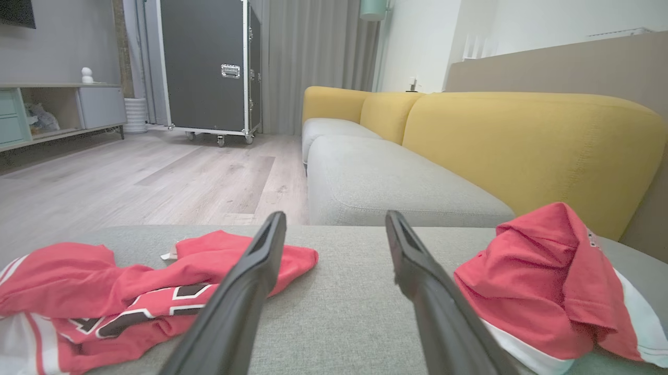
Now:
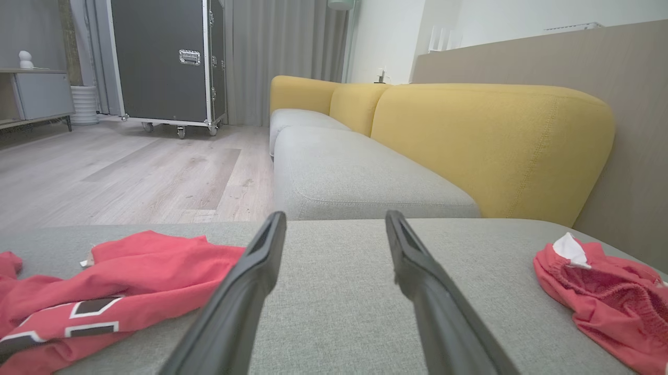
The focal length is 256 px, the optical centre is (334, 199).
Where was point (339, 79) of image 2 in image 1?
[369, 88]
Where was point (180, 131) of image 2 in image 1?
[220, 140]
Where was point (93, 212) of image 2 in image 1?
[145, 213]
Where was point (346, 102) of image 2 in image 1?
[377, 111]
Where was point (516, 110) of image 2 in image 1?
[558, 120]
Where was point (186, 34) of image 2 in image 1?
[227, 50]
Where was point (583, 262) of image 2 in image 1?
moved
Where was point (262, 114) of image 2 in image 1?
[295, 123]
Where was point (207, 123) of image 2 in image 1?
[245, 132]
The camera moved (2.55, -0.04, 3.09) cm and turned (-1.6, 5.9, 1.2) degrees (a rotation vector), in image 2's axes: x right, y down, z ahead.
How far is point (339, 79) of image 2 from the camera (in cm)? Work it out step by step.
In image 1: (369, 88)
Lens distortion: small
With the camera's turn undone = (369, 88) rotated by (1.6, -5.9, -1.2) degrees = (340, 80)
Shift in x = 340 − 339 = 1 px, too small to triangulate
Depth ≈ 344.0 cm
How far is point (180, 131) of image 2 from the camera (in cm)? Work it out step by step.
In image 1: (220, 140)
Lens distortion: small
With the camera's turn undone = (220, 140) rotated by (1.6, -5.9, -1.2) degrees = (184, 132)
Shift in x = 184 − 180 = 4 px, too small to triangulate
Depth ≈ 226.3 cm
